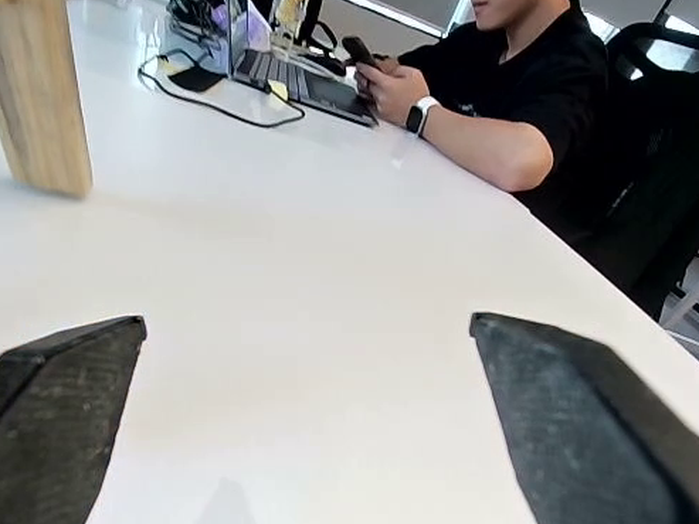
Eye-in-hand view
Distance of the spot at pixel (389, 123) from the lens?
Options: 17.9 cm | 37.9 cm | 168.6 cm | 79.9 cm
79.9 cm
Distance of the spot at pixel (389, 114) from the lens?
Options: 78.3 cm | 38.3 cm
78.3 cm
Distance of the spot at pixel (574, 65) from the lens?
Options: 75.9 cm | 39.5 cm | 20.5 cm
75.9 cm
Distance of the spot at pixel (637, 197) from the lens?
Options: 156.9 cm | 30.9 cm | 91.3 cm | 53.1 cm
91.3 cm
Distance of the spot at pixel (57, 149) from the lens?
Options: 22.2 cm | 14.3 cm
22.2 cm
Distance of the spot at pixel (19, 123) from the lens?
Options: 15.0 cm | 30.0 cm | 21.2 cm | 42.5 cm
21.2 cm
